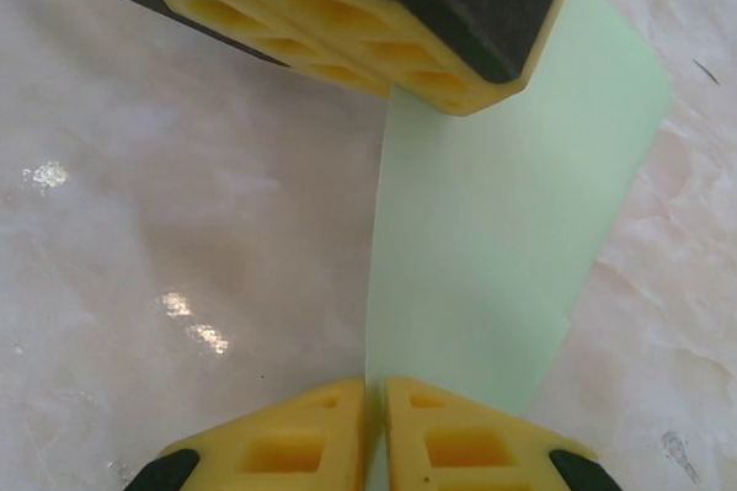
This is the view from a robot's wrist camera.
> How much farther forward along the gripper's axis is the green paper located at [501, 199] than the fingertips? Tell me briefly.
5.5 centimeters along the approach axis.
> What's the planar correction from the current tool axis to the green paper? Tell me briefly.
Shift it 3.5 centimeters to the right and 1.8 centimeters up.
